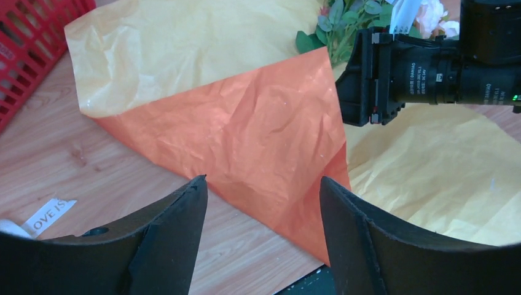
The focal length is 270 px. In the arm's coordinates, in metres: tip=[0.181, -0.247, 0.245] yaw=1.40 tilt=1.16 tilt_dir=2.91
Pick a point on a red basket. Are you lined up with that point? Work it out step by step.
Red basket: at (35, 19)
Where the gripper would land if it went straight down: (240, 204)
Gap right in the image ≈ -0.253 m
Gap up in the image ≈ 0.204 m
Image right, in the arm's axes = (cos(yaw), sin(yaw)) = (cos(1.40), sin(1.40)) = (0.170, 0.985)
Image up, in the arm's axes = (-sin(yaw), cos(yaw)) = (-0.985, 0.170)
Move = gap right * image right + gap up * image up = -0.253 * (0.170, 0.985) + 0.204 * (-0.985, 0.170) = (-0.244, -0.215) m
Goal = tip + move = (0.181, -0.247) + (-0.244, -0.215) = (-0.063, -0.462) m
Distance to move = sqrt((-0.244)^2 + (-0.215)^2) = 0.325 m
Lined up (within 0.02 m)? 0.325 >= 0.02, so no
